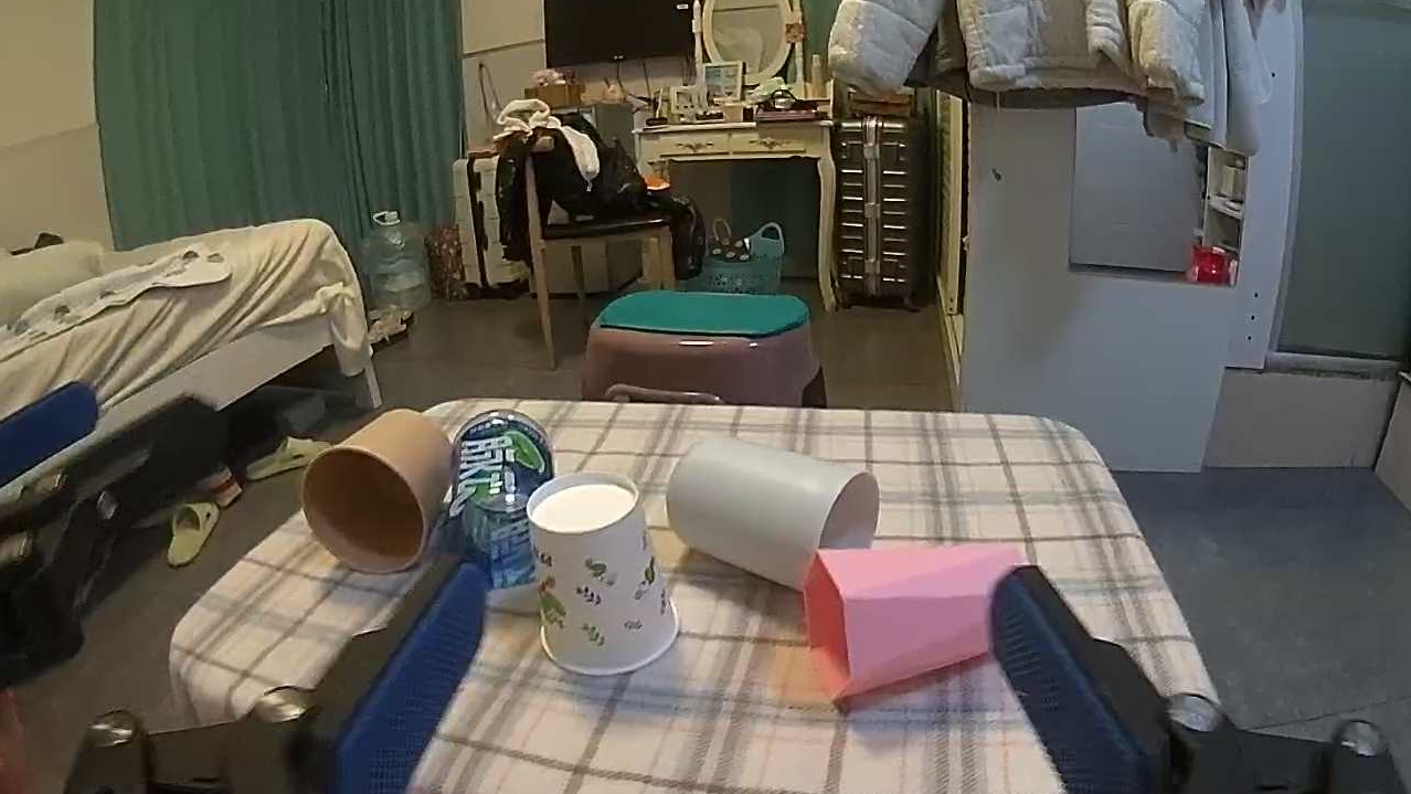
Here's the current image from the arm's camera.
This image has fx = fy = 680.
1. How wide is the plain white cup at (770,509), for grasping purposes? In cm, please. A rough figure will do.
7 cm
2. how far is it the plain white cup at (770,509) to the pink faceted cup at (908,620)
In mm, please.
94 mm
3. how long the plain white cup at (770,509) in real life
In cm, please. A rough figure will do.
12 cm
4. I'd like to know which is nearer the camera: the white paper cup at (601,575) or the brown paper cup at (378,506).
The white paper cup
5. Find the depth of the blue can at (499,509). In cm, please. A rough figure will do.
34 cm
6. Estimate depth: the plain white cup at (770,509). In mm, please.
331 mm
